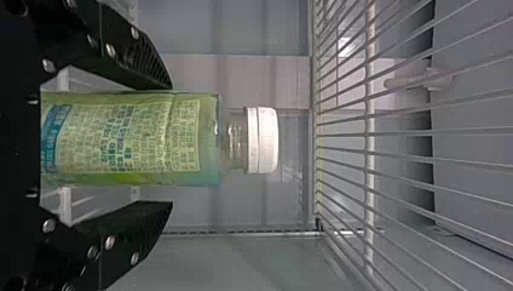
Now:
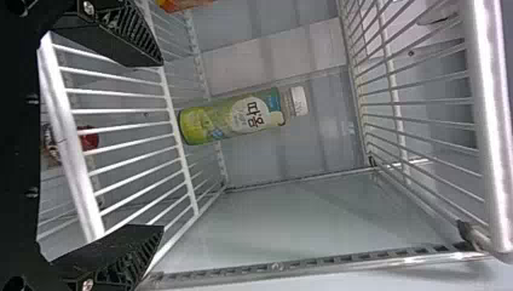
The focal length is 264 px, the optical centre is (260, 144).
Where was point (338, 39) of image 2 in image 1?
[304, 79]
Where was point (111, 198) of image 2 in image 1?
out of view
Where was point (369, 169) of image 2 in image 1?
[315, 233]
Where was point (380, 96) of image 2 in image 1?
[337, 151]
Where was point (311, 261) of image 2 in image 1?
out of view
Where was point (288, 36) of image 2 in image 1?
[251, 62]
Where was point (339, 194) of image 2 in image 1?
[279, 269]
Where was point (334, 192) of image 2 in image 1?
[274, 263]
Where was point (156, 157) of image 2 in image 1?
hidden
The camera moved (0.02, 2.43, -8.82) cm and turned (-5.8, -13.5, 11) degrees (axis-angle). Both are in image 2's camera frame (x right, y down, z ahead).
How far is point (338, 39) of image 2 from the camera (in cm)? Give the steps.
In image 1: (304, 79)
Lens distortion: small
Without the rotation = (304, 79) rotated by (5.8, 13.5, -11) degrees = (356, 30)
Parallax in x = 356 - 338 = 18 px
Pixels from centre = 356 - 260 = 96 px
Depth = (focal length * move right - pixels from centre * move ahead) / parallax = (264 * 0.02 - 96 * (-8.82)) / 18 = (5.28 - (-846.72)) / 18 = 852 / 18 = 47.3 cm
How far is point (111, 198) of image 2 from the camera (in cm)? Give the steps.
In image 1: out of view, so can't triangulate
Estimated depth ≈ 59.2 cm
